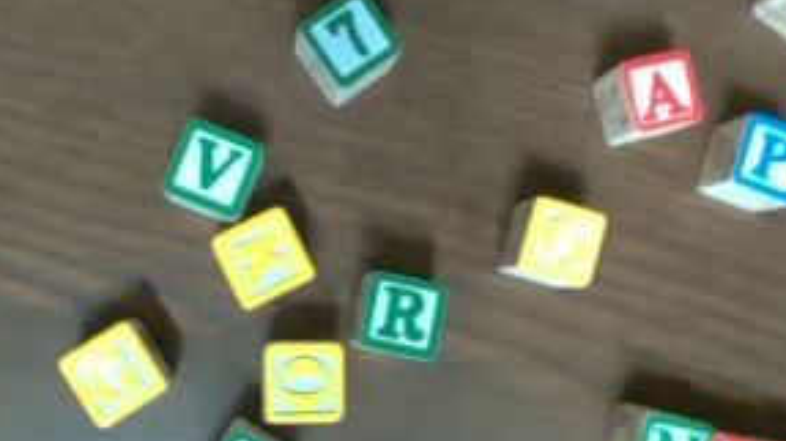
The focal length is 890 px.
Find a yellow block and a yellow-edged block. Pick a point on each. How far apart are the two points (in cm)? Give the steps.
Yellow block: at (264, 261), depth ≈ 33.5 cm
Yellow-edged block: at (299, 362), depth ≈ 33.7 cm
Offset in the image plane ≈ 4.0 cm
Depth offset = 33.7 − 33.5 = 0.2 cm
Total distance = √(offset in the image plane² + depth offset²) = √(4.0² + 0.2²) = 4.0 cm
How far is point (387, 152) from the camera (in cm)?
37.1
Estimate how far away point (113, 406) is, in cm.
33.1
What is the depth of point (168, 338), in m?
0.362
